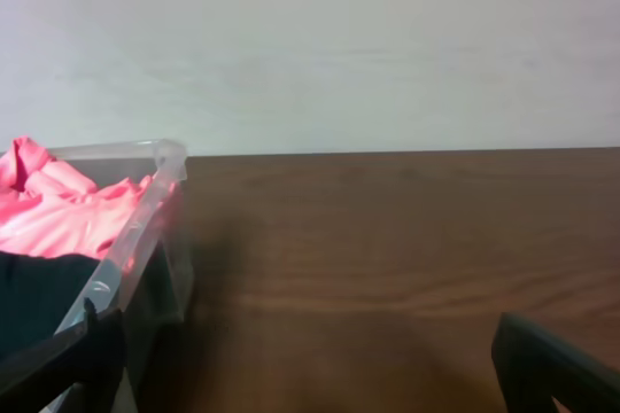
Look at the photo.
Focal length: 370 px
- finger-to-dark garment at pixel [12, 291] gap: 7.8 inches
